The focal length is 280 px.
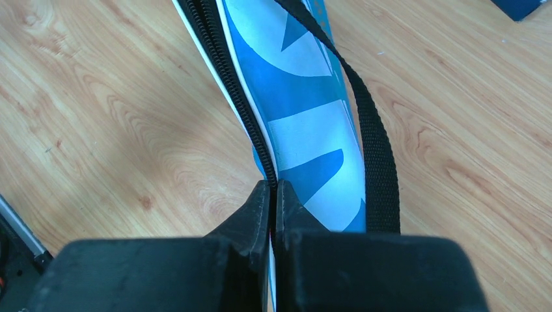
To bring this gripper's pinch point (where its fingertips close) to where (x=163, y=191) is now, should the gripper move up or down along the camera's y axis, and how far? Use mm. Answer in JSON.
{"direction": "down", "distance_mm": 22}

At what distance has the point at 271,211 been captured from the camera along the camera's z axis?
10.4 centimetres

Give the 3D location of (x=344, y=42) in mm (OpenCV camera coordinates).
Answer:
(78, -124, 307)

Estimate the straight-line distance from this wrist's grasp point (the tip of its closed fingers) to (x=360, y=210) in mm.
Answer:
59

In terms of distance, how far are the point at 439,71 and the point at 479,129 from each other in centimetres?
7.2

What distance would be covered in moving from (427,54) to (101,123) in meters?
0.372

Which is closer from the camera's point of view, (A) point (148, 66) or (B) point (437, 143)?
(B) point (437, 143)

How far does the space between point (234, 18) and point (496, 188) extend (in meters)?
0.293

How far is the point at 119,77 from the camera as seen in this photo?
0.327 metres

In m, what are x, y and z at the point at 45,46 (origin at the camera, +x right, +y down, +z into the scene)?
(-0.282, -0.134, 0.343)

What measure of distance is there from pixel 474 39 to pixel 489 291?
0.254m

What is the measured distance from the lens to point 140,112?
0.319 m

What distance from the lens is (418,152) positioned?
0.931 ft

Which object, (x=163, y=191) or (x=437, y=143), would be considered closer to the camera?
(x=437, y=143)

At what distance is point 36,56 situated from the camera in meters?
0.342

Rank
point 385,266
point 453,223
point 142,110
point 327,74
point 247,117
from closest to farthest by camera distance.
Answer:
point 385,266, point 247,117, point 327,74, point 453,223, point 142,110

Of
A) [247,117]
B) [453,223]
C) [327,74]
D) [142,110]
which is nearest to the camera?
[247,117]

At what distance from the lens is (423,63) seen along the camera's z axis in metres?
0.295

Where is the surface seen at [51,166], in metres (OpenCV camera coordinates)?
(-0.258, 0.014, 0.321)

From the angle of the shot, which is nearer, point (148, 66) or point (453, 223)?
point (453, 223)

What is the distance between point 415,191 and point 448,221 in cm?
4.2

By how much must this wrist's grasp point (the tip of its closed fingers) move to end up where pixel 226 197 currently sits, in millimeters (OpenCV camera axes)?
(-44, 28, 147)

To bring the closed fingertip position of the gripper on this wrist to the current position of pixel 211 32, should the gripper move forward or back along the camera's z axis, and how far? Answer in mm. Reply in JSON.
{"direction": "back", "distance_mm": 20}

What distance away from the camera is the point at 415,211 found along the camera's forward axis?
0.277 m

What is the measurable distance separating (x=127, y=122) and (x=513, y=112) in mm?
413

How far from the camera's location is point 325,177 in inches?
6.09

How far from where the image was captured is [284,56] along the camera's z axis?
142 millimetres
